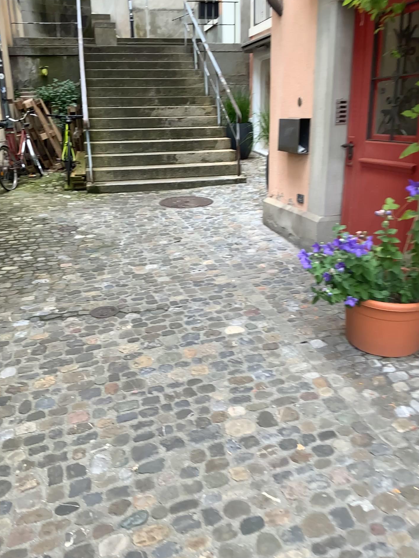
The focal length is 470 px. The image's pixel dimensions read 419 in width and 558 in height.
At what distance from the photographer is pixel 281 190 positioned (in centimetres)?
453

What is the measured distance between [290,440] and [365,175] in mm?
2289

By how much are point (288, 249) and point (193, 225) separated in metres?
1.17

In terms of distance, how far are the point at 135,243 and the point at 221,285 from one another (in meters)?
1.29

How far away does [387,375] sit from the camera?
2.49m

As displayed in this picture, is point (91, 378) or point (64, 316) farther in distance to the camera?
point (64, 316)

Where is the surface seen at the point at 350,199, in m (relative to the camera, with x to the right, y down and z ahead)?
(1.14, -0.65, 3.81)

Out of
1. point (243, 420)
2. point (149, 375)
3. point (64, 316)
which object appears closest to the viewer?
point (243, 420)

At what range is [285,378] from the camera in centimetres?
250

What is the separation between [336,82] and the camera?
3.64 m

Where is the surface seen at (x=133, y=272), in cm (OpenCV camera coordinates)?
(-62, -6, 385)

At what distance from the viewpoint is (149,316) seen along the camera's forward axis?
124 inches

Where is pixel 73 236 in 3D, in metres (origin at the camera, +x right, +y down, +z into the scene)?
(-1.37, -0.43, 4.72)

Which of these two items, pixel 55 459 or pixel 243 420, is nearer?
pixel 55 459

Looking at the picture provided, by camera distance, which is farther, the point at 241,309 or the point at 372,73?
the point at 372,73

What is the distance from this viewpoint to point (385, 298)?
2517 millimetres

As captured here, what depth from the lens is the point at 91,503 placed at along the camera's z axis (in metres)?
1.82

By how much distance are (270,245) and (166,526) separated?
9.86 ft

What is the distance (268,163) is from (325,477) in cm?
335

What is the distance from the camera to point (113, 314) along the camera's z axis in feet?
10.5

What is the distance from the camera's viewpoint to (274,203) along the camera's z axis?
4677 millimetres

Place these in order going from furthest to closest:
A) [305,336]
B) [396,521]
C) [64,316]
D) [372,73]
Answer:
[372,73], [64,316], [305,336], [396,521]

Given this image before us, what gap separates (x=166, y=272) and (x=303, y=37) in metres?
2.27
